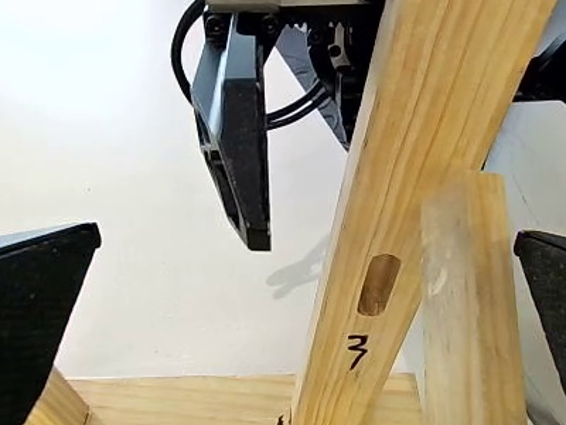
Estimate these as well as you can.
deeper object, the surface at <249, 111> vs the surface at <484, 88> ... surface at <249, 111>
the surface at <381, 367> camera distance (meters) ... 0.163
the surface at <306, 281>-the surface at <354, 268> closer to camera ... surface at <354, 268>
front-most of the surface at <350, 408>, the surface at <430, 122> ... surface at <430, 122>
line length the surface at <354, 268> to the surface at <381, 367> (meters) ... 0.060
true distance the surface at <249, 111> to the surface at <430, 122> (meters) ... 0.050
the surface at <350, 408> → the surface at <306, 281> length (meters) ... 0.106
